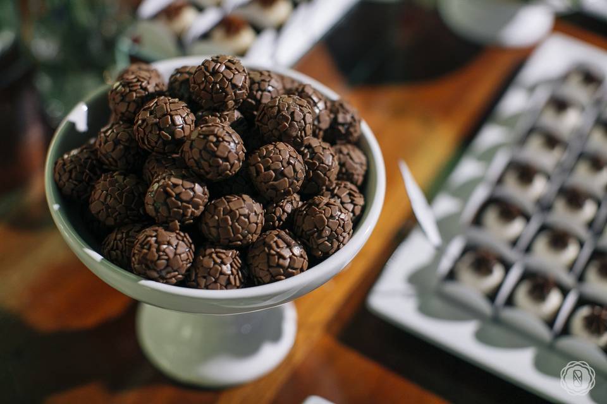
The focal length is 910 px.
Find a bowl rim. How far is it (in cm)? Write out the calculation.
Pixel: (231, 293)
Endpoints: (49, 207), (380, 207)
Apparent size = 380 - 49 = 331 px
True size ≈ 16.3 cm
Distance = focal length * true size / apparent size = 910 * 16.3 / 331 = 44.8 cm
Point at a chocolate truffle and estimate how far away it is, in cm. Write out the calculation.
Pixel: (214, 151)
Endpoints: (181, 148), (244, 155)
Apparent size = sqrt((244 - 181)^2 + (155 - 148)^2) = 63 px
True size ≈ 3.0 cm
Distance = focal length * true size / apparent size = 910 * 3.0 / 63 = 43.3 cm
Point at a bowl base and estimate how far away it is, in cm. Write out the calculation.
Pixel: (216, 344)
Endpoints: (140, 344), (293, 341)
Apparent size = sqrt((293 - 140)^2 + (344 - 341)^2) = 153 px
True size ≈ 8.9 cm
Distance = focal length * true size / apparent size = 910 * 8.9 / 153 = 52.9 cm
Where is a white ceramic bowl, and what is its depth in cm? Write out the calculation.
Pixel: (186, 296)
Endpoints: (47, 195), (358, 248)
Apparent size = sqrt((358 - 47)^2 + (248 - 195)^2) = 315 px
True size ≈ 15.3 cm
Distance = focal length * true size / apparent size = 910 * 15.3 / 315 = 44.2 cm
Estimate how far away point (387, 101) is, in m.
0.70
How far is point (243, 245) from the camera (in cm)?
44.7
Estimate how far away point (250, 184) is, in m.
0.46
